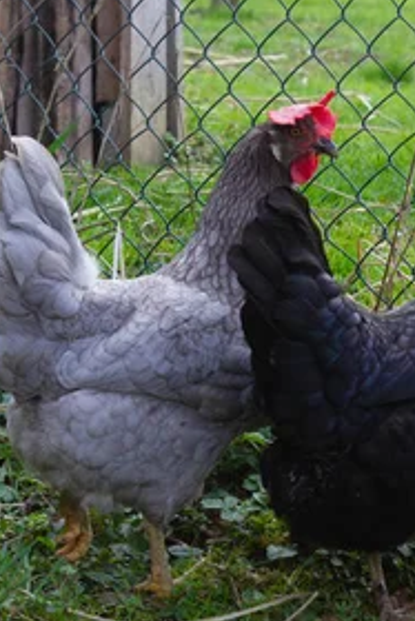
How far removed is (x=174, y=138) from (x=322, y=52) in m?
3.77

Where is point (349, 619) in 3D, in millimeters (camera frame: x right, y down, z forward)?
(312, 681, 3408)

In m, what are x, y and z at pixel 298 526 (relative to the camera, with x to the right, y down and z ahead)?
(0.20, 0.47, 3.39)

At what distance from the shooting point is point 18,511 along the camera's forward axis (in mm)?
3764

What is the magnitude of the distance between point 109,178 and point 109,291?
5.46 feet

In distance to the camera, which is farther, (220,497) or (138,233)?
(138,233)

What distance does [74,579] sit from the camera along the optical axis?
3.44m

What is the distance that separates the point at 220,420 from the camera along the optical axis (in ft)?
11.5

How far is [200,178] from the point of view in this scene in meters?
5.66

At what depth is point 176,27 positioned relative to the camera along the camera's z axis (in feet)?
17.7

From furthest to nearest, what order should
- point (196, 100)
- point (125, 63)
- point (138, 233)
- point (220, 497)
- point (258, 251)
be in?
point (196, 100) > point (125, 63) > point (138, 233) > point (220, 497) > point (258, 251)

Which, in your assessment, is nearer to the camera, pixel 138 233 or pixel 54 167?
pixel 54 167

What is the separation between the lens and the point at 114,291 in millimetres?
3515

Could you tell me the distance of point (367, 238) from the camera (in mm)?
4890

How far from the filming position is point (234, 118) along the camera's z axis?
702 centimetres

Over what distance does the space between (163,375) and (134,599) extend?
19.3 inches

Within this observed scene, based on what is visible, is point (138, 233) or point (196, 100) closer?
point (138, 233)

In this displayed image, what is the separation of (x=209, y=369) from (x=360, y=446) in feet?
1.26

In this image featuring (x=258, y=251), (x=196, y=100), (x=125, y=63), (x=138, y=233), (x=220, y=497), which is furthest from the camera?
(x=196, y=100)

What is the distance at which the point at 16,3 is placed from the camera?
19.3 ft

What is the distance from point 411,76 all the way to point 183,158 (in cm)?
299

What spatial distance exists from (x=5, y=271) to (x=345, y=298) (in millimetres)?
738

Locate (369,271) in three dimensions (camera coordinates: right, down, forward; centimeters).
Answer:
(48, -12, 461)
